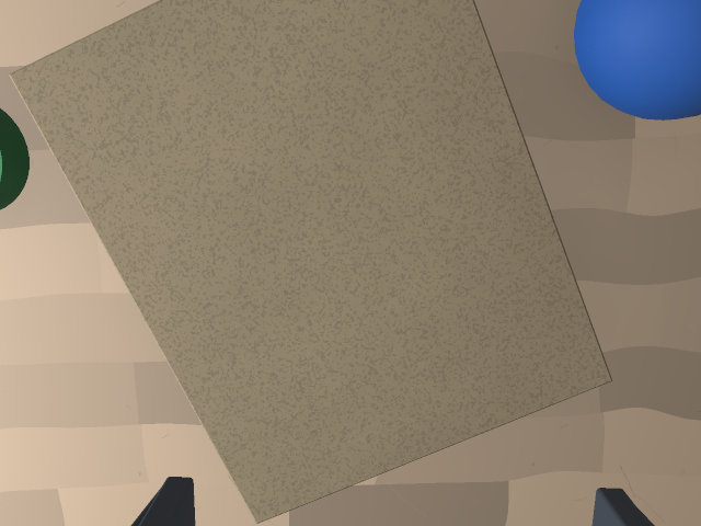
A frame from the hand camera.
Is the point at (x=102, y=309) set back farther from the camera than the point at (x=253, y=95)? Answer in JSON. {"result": true}
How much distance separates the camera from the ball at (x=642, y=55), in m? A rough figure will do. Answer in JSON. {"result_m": 0.17}
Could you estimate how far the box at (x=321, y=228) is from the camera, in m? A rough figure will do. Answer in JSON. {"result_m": 0.19}
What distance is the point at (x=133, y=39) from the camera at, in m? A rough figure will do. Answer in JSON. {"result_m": 0.18}
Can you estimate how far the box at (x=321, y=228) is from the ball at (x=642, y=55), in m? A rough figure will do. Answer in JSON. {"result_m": 0.12}
